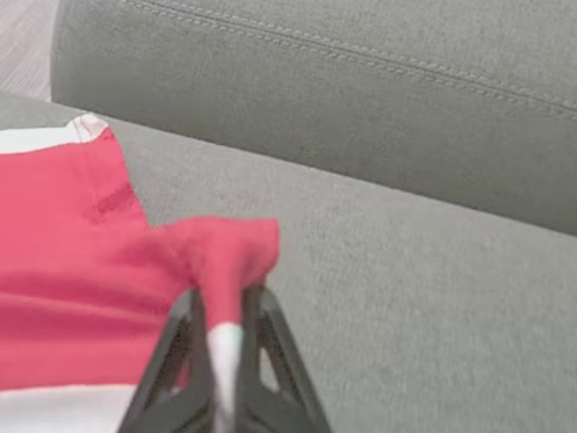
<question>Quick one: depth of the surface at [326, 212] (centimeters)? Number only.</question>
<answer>32.5</answer>
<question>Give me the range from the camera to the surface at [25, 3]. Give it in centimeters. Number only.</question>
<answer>100.2</answer>
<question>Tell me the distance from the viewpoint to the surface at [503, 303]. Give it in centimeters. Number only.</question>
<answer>29.6</answer>
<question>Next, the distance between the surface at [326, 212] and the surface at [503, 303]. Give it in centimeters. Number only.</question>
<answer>8.8</answer>
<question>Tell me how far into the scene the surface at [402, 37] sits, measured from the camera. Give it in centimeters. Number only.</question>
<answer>45.9</answer>
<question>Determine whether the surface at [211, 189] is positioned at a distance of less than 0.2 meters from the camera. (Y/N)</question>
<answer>N</answer>
